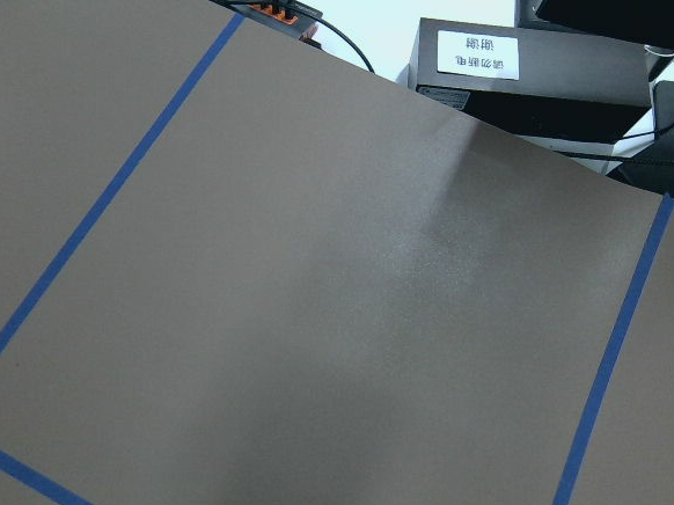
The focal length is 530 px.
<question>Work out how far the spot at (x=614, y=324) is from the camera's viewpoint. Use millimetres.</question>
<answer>Approximately 405 mm.</answer>
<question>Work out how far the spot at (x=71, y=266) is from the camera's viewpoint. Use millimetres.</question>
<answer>Approximately 403 mm.</answer>
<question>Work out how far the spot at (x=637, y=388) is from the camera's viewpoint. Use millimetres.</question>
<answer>Approximately 389 mm.</answer>
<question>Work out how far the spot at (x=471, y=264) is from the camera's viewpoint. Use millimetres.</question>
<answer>Approximately 416 mm.</answer>
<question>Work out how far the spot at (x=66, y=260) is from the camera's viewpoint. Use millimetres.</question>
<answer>Approximately 405 mm.</answer>
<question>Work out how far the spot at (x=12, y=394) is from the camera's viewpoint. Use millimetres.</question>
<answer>Approximately 372 mm.</answer>
